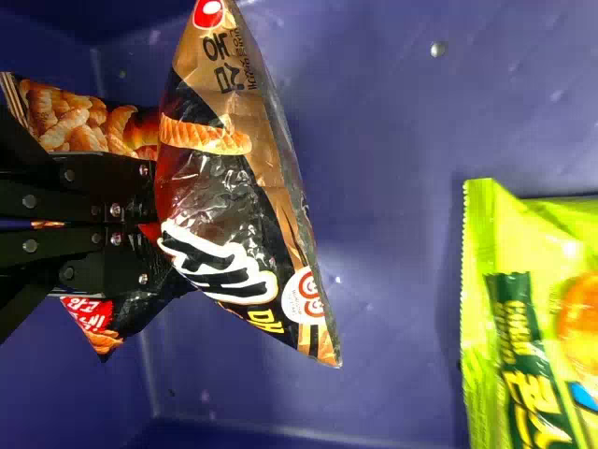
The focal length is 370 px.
[request] Compare the depth of the spot at pixel column 549, row 93 and the spot at pixel column 261, row 415; which is closer to the camera?
[reply] Depth-wise, of the spot at pixel column 549, row 93 and the spot at pixel column 261, row 415, the nearer is the spot at pixel column 549, row 93.
[request] Is the spot at pixel column 451, row 258 at less than 40cm from the camera?
[reply] yep
[request] Please estimate how far the spot at pixel column 282, row 77 lies from the spot at pixel column 549, row 93.
[reply] The distance of the spot at pixel column 282, row 77 from the spot at pixel column 549, row 93 is about 14.0cm.
[request] How much distance separates the camera from the spot at pixel column 265, row 412?
[reply] The spot at pixel column 265, row 412 lies at roughly 25.5cm from the camera.
[request] Give the depth of the spot at pixel column 282, row 77 relative to the camera.
[reply] Looking through the camera, the spot at pixel column 282, row 77 is about 21.8cm away.
[request] What's the distance from my viewpoint to the spot at pixel column 533, row 40?
[reply] Measured from the camera, the spot at pixel column 533, row 40 is 17.5cm away.
[request] distance from camera to the spot at pixel column 497, row 188?
[reply] From the lens, the spot at pixel column 497, row 188 is about 17.8cm away.
[request] How far do you reckon the spot at pixel column 533, row 40 is from the spot at pixel column 265, row 412?
[reply] The vector from the spot at pixel column 533, row 40 to the spot at pixel column 265, row 412 has a length of 27.1cm.
